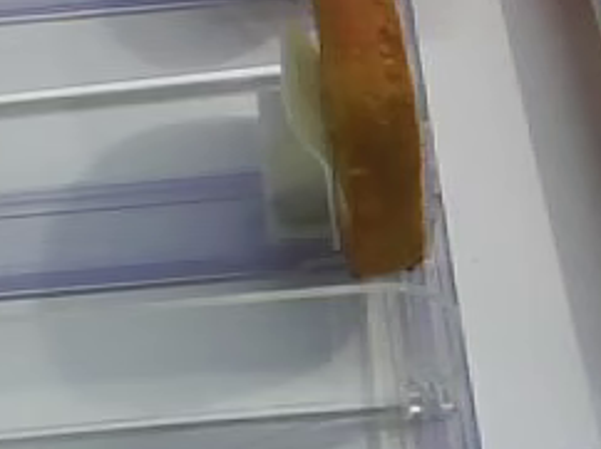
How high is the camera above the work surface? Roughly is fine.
The camera is at 28 cm.
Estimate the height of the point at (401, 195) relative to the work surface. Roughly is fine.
It's 6 cm up.
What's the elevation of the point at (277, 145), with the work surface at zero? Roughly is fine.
Its height is 4 cm.
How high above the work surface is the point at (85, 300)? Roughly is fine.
Its height is 0 cm.
